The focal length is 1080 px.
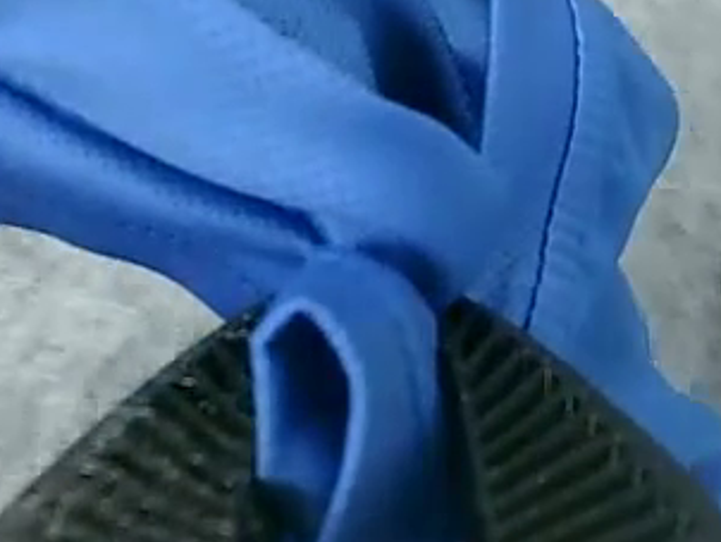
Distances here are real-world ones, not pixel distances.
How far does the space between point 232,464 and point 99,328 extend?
22.6 centimetres

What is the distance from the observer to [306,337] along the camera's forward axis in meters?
0.12

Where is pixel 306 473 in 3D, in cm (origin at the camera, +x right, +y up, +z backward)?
(-0.5, -2.0, -11.0)

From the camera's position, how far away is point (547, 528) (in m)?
0.10

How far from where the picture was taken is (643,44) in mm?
326

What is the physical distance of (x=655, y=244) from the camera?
1.044ft

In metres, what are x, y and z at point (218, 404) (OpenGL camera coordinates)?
(-0.014, -0.013, -0.111)

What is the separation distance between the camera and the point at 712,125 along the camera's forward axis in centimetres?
32.2

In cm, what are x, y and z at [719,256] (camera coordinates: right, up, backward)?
(10.7, 0.4, -31.7)

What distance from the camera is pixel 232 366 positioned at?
0.12 metres

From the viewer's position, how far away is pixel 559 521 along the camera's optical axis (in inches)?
3.83

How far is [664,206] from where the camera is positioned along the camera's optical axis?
0.32 metres

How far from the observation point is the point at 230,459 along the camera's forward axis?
10.5cm
